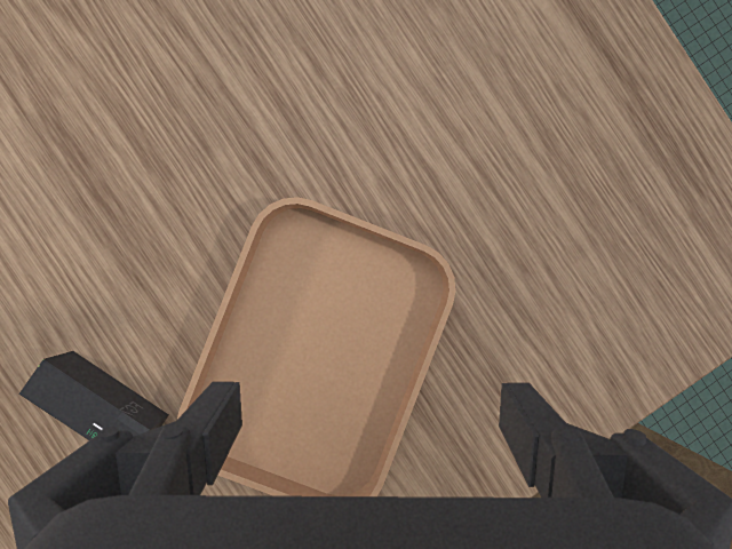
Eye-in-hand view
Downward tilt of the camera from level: 88°
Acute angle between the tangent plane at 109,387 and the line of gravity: 0°
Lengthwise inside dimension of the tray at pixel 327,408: 0.176 metres
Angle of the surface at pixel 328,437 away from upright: 90°
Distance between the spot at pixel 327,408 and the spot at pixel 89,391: 0.148 metres
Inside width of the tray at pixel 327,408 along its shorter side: 0.130 metres
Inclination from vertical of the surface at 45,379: 90°
